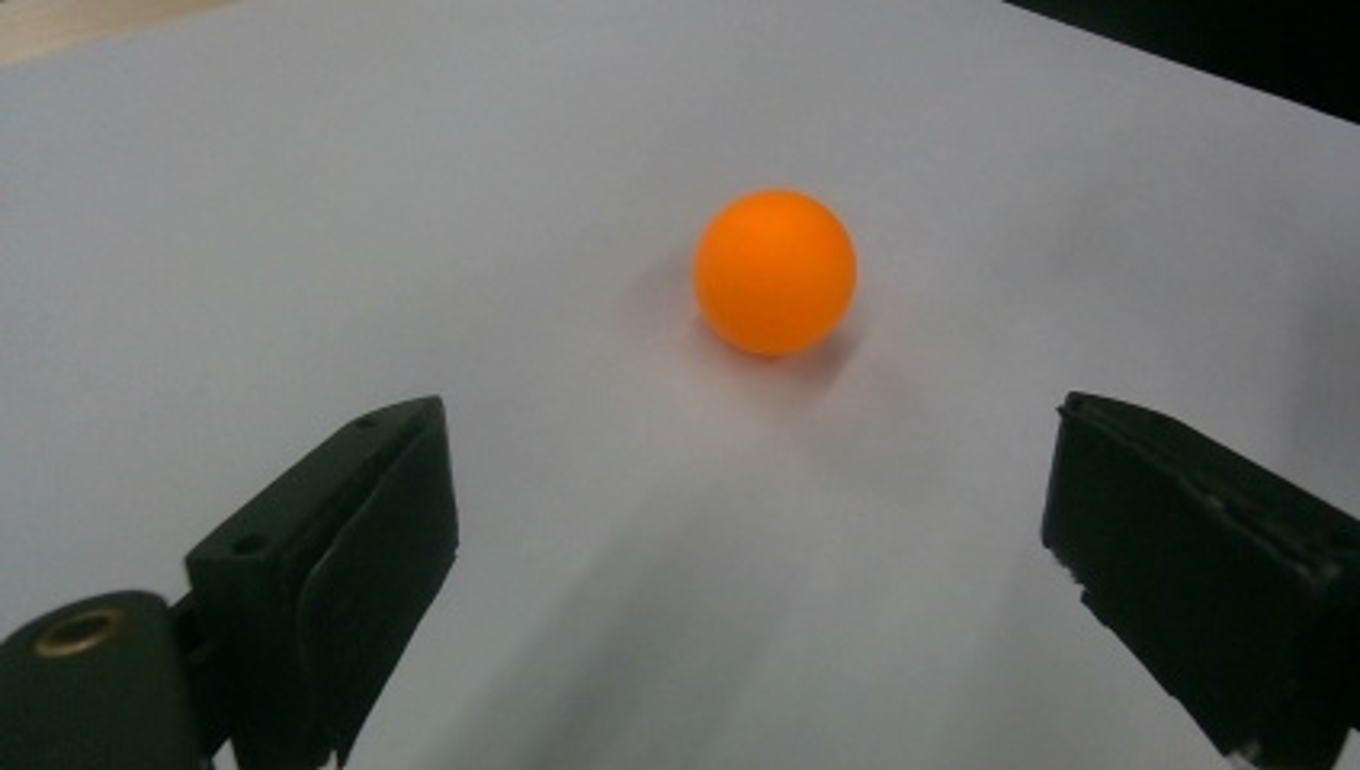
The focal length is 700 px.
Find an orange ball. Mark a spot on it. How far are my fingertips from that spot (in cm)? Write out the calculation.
Where the fingertips would meet: pixel (743, 424), depth ≈ 11.2 cm
Orange ball: pixel (777, 248), depth ≈ 15.5 cm
Forward = object depth - fingertip depth = 15.5 - 11.2 = 4.3 cm
Right of the fingertips ≈ 1.2 cm
Down from the fingertips ≈ -3.7 cm
Distance = √(forward² + right² + down²) = √(4.3² + 1.2² + (-3.7)²) = 5.8 cm
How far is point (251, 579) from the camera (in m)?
0.052
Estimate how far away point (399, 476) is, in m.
0.070
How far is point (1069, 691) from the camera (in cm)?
13.6
